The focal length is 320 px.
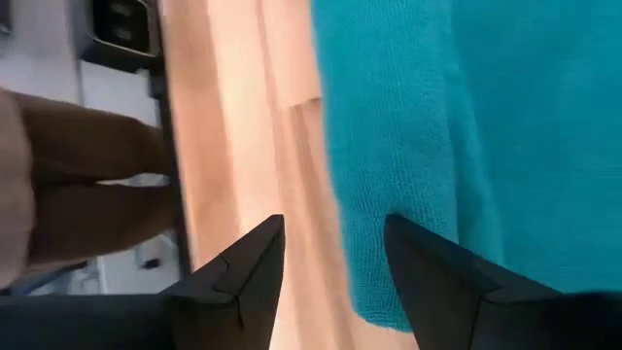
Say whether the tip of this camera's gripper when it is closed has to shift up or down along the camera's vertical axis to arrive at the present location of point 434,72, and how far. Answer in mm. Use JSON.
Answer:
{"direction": "up", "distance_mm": 57}

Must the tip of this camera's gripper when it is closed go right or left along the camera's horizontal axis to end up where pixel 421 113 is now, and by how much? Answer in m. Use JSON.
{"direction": "right", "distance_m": 0.030}

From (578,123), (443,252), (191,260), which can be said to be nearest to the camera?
(443,252)

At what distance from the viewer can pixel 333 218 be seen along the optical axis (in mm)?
166

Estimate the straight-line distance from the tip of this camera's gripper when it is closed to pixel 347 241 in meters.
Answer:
0.01

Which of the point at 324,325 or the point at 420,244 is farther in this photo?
the point at 324,325

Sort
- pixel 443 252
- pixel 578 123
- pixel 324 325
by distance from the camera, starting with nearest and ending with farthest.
pixel 443 252 → pixel 578 123 → pixel 324 325

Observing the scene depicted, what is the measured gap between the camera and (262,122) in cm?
19.0

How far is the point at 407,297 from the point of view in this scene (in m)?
0.09

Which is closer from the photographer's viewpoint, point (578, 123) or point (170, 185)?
point (578, 123)

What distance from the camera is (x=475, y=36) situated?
129mm

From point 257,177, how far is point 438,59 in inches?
4.67

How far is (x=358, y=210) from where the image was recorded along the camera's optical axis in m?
0.12

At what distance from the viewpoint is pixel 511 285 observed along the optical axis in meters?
0.06

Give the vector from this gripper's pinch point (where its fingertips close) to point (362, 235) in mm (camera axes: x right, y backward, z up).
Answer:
(9, -9, -4)

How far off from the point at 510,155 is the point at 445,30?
2.21 inches

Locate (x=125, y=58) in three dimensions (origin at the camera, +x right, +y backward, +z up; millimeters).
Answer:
(-129, -219, 82)

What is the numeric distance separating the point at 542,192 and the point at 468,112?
1.63 inches

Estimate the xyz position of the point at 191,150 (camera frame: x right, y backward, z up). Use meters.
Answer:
(-0.084, -0.224, 0.019)

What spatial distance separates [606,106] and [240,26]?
0.613ft

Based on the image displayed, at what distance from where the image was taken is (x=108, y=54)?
0.21 metres

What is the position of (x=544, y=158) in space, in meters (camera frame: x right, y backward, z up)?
(0.088, -0.118, 0.007)

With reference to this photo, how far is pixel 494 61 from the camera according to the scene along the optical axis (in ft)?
0.41

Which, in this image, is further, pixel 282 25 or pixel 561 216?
pixel 282 25

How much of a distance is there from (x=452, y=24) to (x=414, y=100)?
1.85 inches

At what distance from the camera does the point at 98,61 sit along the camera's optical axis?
0.21 metres

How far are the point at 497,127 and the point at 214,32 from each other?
0.595ft
